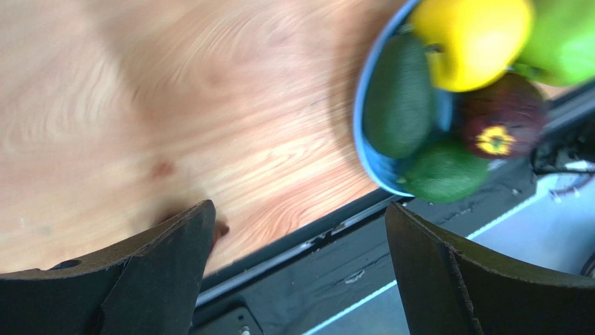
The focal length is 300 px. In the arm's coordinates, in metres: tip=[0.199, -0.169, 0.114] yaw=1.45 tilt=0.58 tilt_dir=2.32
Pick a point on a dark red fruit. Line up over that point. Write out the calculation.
Dark red fruit: pixel (503, 108)
Going straight down, the gripper lands at: (248, 139)
Offset right in the picture ≈ 0.171 m
Offset up in the picture ≈ 0.031 m
Picture right, in the arm's axes = (cos(yaw), sin(yaw)) = (cos(1.45), sin(1.45)) = (0.121, 0.993)
Picture up, in the arm's axes = (-sin(yaw), cos(yaw)) = (-0.993, 0.121)
Move = offset right × picture right + offset up × picture up = 0.171 × (0.121, 0.993) + 0.031 × (-0.993, 0.121) = (-0.010, 0.174) m
Target = tip + move = (0.199, -0.169) + (-0.010, 0.174) = (0.189, 0.005) m
Distance to move = √((-0.010)² + 0.174²) = 0.174 m
Lined up already (within 0.02 m)? 0.174 ≥ 0.02, so no
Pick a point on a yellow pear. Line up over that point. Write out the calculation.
Yellow pear: pixel (472, 31)
Going straight down, the gripper lands at: (248, 139)
Offset right in the picture ≈ 0.128 m
Offset up in the picture ≈ 0.081 m
Picture right, in the arm's axes = (cos(yaw), sin(yaw)) = (cos(1.45), sin(1.45)) = (0.121, 0.993)
Picture up, in the arm's axes = (-sin(yaw), cos(yaw)) = (-0.993, 0.121)
Move = offset right × picture right + offset up × picture up = 0.128 × (0.121, 0.993) + 0.081 × (-0.993, 0.121) = (-0.065, 0.137) m
Target = tip + move = (0.199, -0.169) + (-0.065, 0.137) = (0.134, -0.032) m
Distance to move = √((-0.065)² + 0.137²) = 0.152 m
Lined up already (within 0.02 m)? 0.152 ≥ 0.02, so no
